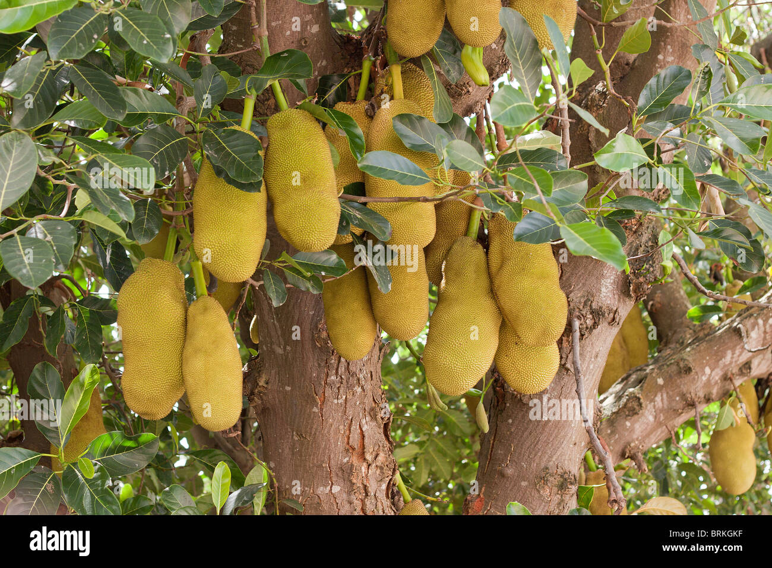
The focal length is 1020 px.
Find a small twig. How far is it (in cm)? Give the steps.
Position in the image: (594, 438)
Edges: (571, 319), (617, 514)
Span in pixels = √((617 - 571)² + (514 - 319)²) = 200 px
Real span ≈ 45.5 cm
Distance = focal length × real span / span in pixels = 1020 × 45.5 / 200 = 232.1 cm
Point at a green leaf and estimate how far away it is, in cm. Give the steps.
Position in the image: (393, 167)
Edges: (361, 158), (431, 179)
Span in pixels = √((431 - 361)² + (179 - 158)²) = 73 px
Real span ≈ 14.7 cm
Distance = focal length × real span / span in pixels = 1020 × 14.7 / 73 = 205.4 cm
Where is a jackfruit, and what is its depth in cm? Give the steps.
Position in the image: (153, 337)
Edges: (151, 419), (154, 258)
Span in pixels = √((154 - 151)² + (419 - 258)²) = 161 px
Real span ≈ 34.8 cm
Distance = focal length × real span / span in pixels = 1020 × 34.8 / 161 = 220.5 cm
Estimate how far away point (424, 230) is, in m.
2.241
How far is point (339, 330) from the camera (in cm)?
238.3
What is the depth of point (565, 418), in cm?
281.0
